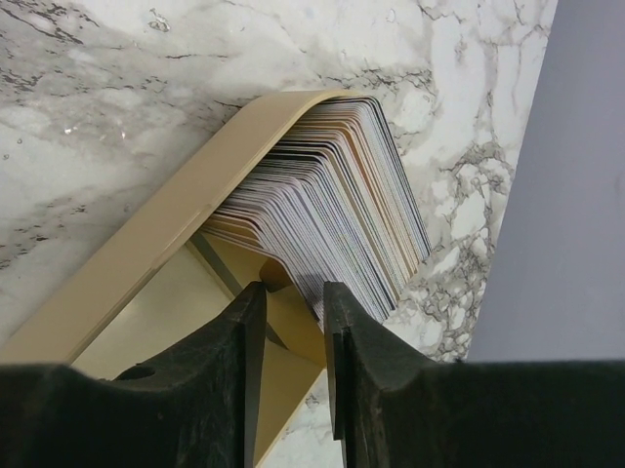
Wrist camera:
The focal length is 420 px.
1. What's the distance from my viewpoint to the point at [327, 86]?
21.0 cm.
2. The tan tray at pixel [143, 245] and the point at [163, 183]: which is further from the camera?
The point at [163, 183].
3. Verify: the point at [417, 231] has smaller depth from the camera than the point at [332, 331]. Reply YES or NO.
NO.
4. Estimate the camera's range to the point at [382, 255].
17.2 cm.
5. Can you tell if the point at [99, 355] is more than 40 cm away from the camera? Reply YES or NO.
NO.
6. How far off is the point at [124, 346] from whoever took this picture?
16.5 cm.
7. From the point at [382, 255], how far is the tan tray at pixel [143, 245]?
9.1 cm.
8. Based on this photo, what's the distance between the point at [99, 355] and the point at [124, 346]?
0.9 cm.
